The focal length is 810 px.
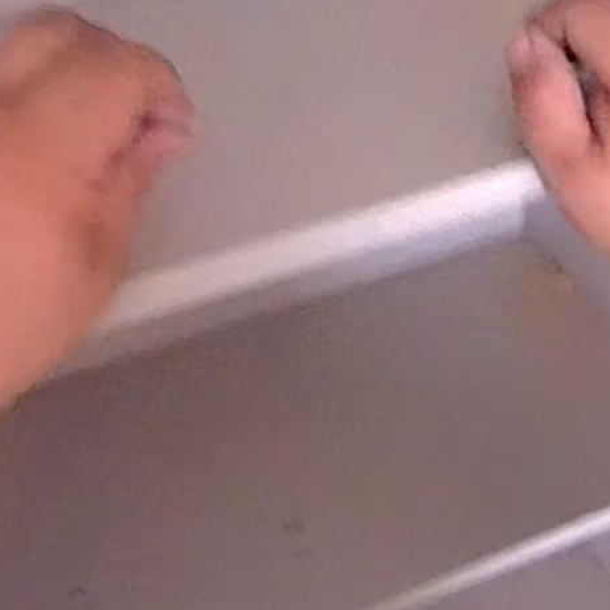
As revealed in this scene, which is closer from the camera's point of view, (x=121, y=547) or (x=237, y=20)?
(x=237, y=20)

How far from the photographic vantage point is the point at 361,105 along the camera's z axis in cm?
67.8

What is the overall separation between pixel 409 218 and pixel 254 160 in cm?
34.6

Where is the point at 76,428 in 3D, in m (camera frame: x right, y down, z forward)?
(-0.199, 0.108, 0.709)

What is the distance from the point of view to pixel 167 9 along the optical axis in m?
0.61

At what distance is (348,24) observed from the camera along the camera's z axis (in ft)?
2.14

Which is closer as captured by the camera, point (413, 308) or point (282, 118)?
point (282, 118)

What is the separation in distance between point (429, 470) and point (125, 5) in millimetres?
505

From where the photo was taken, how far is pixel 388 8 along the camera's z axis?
650 millimetres

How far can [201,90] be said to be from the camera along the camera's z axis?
642 millimetres

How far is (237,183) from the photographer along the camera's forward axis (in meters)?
0.67

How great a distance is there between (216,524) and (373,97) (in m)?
0.41

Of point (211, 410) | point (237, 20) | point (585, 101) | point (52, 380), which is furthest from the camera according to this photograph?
point (211, 410)

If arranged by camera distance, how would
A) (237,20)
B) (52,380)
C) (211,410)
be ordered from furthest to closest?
(211,410)
(52,380)
(237,20)

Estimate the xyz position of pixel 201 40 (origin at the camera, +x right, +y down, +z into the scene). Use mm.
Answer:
(-75, -192, 629)

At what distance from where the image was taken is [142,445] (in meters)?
0.74

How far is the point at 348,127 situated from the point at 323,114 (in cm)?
2.4

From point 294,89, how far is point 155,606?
1.546ft

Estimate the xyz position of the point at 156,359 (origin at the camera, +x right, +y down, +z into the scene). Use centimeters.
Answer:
(-13.4, 5.1, 74.4)

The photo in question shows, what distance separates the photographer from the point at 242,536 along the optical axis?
0.78 m

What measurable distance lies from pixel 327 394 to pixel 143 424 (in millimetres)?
180

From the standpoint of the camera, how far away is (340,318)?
79.4 cm

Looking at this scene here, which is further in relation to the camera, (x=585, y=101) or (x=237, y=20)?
(x=237, y=20)
